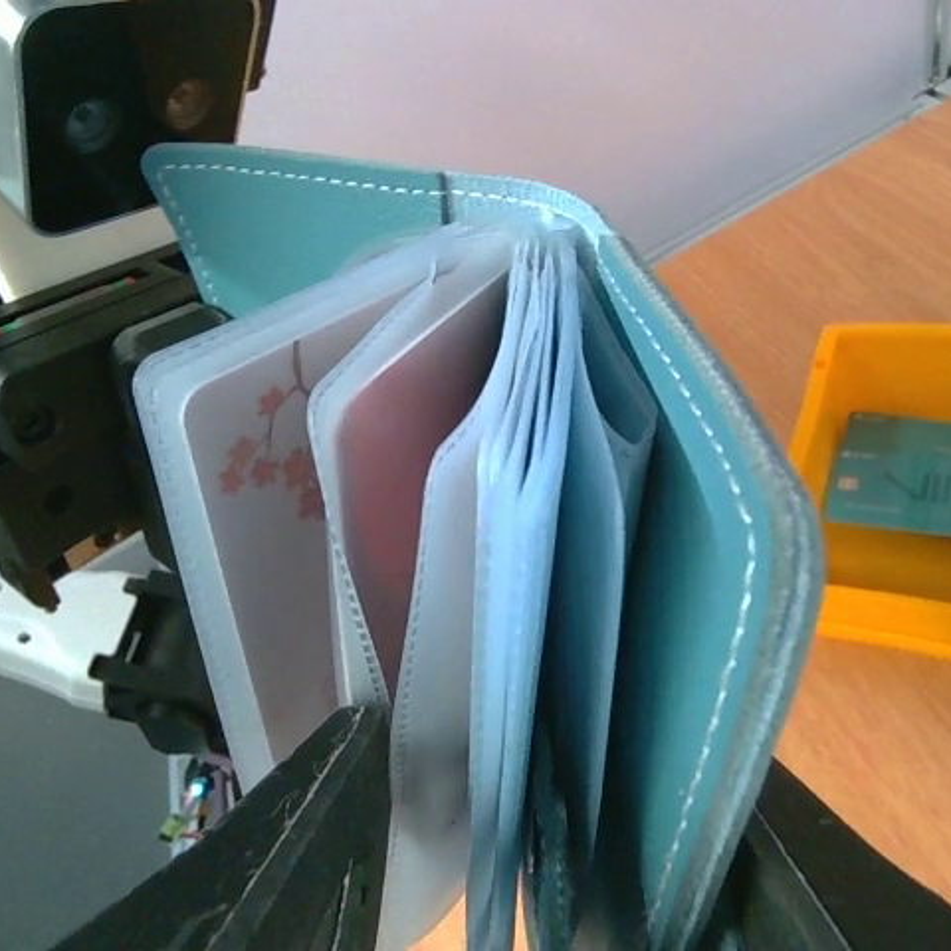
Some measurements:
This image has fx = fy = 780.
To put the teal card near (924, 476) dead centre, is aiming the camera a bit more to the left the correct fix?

no

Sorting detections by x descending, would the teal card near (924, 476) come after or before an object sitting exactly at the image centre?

before

